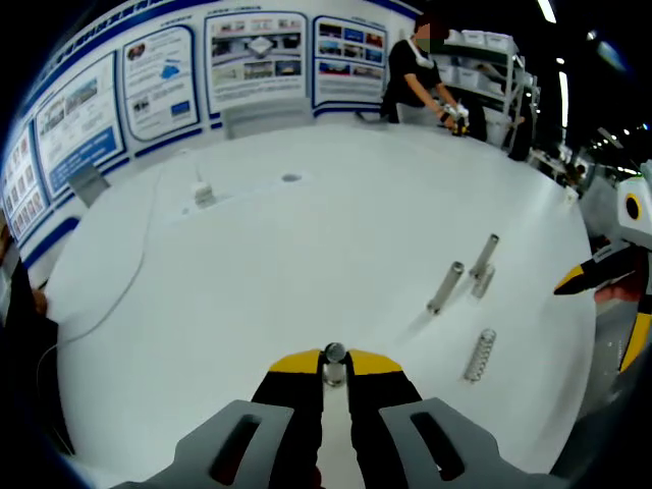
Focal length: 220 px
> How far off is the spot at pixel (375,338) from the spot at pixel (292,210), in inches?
8.5 inches
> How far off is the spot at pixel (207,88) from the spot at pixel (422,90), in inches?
65.5 inches
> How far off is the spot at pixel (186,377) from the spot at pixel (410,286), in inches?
8.8 inches
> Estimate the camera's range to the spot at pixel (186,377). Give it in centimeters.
12.6 centimeters
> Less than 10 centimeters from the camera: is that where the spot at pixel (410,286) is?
no
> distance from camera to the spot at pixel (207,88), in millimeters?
1224 millimeters
